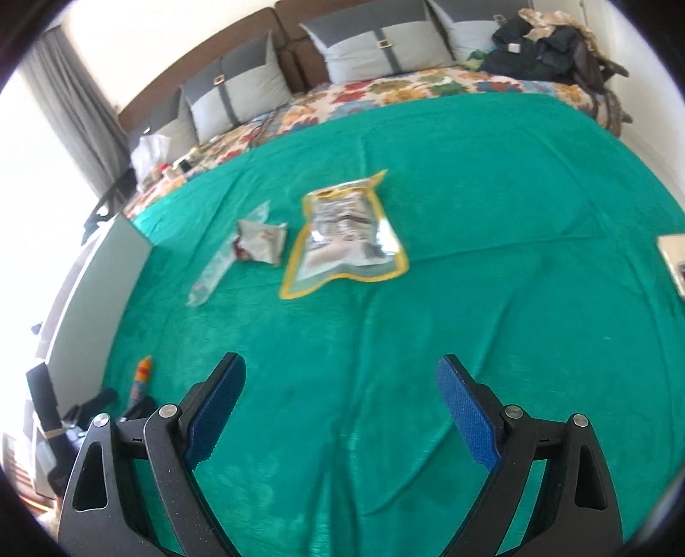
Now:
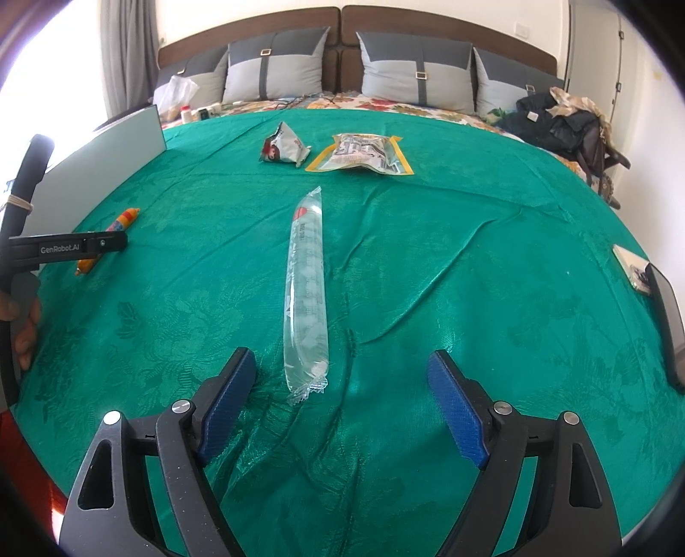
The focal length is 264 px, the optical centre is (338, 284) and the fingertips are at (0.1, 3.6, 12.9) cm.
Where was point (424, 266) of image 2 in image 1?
[431, 414]
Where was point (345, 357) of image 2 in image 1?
[354, 526]
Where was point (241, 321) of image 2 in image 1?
[273, 495]
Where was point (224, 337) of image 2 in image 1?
[265, 509]
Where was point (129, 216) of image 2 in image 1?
[145, 371]
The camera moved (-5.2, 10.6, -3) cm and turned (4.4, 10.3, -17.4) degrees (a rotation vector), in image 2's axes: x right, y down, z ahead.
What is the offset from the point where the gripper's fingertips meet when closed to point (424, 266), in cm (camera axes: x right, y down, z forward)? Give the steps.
In image 1: (431, 414)
Lens distortion: too large to triangulate
Depth: about 16.2 cm
Right of the camera: about 5.5 cm
Down from the camera: about -1.2 cm
Offset = (right, down, depth) - fingertips = (5.5, -1.2, 16.2) - (0.1, 3.6, 12.9) = (5.4, -4.8, 3.3) cm
If I closed now, would that point be between the fingertips? no
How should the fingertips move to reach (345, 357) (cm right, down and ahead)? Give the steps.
In image 1: (354, 526)
Lens distortion: too large to triangulate
Depth: about 12.1 cm
Right of the camera = (x - centre x) * depth / focal length = (345 - 338) * 12.1 / 264 = 0.3 cm
Down from the camera = (y - centre y) * depth / focal length = (357 - 284) * 12.1 / 264 = 3.3 cm
Offset = (right, down, depth) - fingertips = (0.3, 3.3, 12.1) - (0.1, 3.6, 12.9) = (0.2, -0.3, -0.8) cm
If I closed now, would that point be between the fingertips? yes
